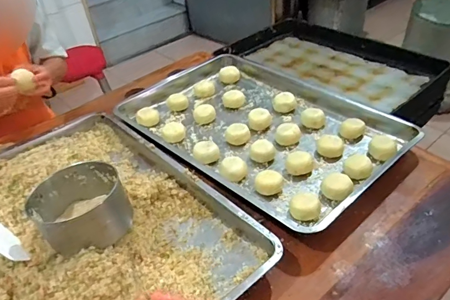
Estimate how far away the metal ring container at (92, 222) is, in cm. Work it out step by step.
Edge pixels: (37, 228), (125, 191)
True span ≈ 15.0 cm
Span in pixels = sqrt((125 - 37)^2 + (228 - 191)^2) = 95 px
Focal length ≈ 380 px
Distance from the camera = focal length * true span / span in pixels = 380 * 15.0 / 95 = 60.0 cm
